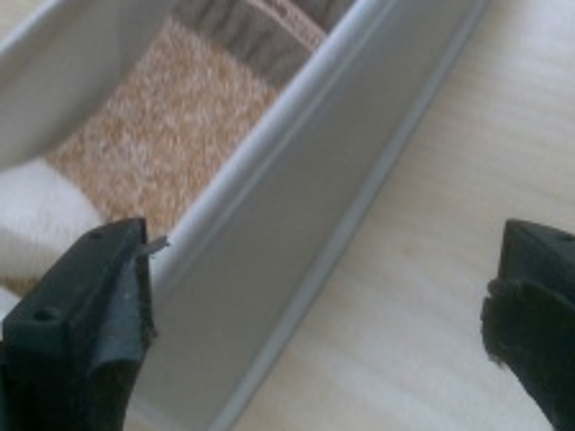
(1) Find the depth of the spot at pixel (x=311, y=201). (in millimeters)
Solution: Looks like 205 millimeters.
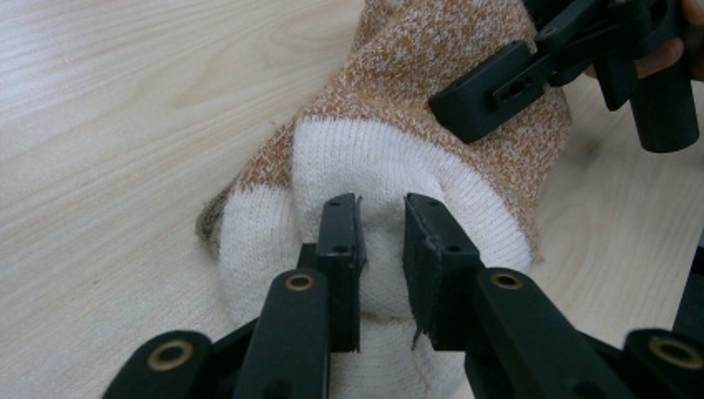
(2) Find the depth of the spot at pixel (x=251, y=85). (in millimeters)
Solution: Looks like 195 millimeters.
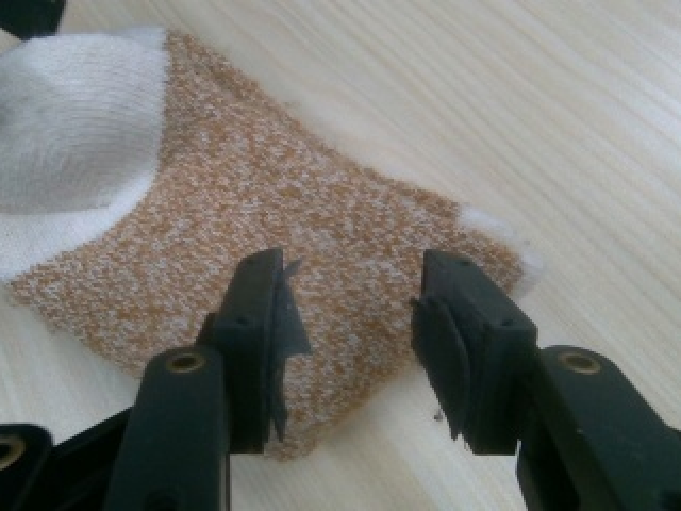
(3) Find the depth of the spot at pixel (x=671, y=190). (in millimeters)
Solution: Looks like 198 millimeters.
